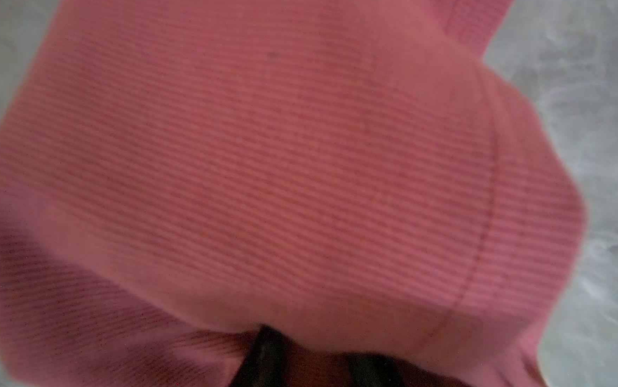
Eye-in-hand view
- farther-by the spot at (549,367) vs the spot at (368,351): 2.9 centimeters
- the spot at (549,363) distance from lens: 9.8 centimeters
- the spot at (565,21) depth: 9.7 centimeters
